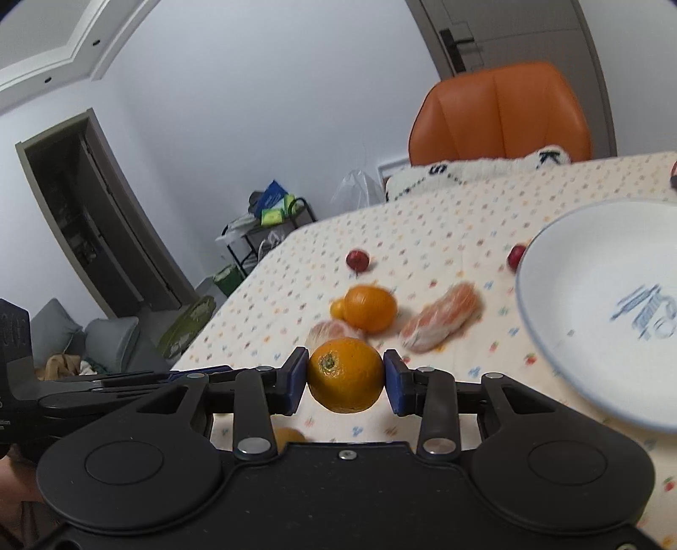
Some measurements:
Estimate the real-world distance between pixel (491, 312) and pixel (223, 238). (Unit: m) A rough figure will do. 2.0 metres
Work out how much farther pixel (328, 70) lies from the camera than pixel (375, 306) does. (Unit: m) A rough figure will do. 1.2 metres
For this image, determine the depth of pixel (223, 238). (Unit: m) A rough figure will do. 2.0 metres
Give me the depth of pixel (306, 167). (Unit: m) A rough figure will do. 1.8 metres
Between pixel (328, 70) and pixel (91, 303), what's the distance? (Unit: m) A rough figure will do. 2.2 metres
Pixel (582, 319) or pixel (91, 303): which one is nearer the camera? Pixel (582, 319)
